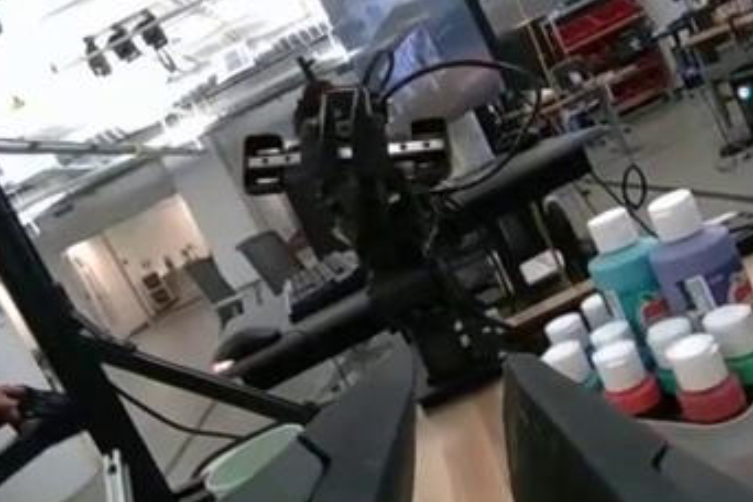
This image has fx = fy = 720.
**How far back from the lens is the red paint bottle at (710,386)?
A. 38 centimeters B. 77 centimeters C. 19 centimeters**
A

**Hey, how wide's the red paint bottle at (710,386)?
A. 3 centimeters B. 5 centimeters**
A

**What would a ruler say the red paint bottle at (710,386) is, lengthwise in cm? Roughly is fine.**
5 centimeters

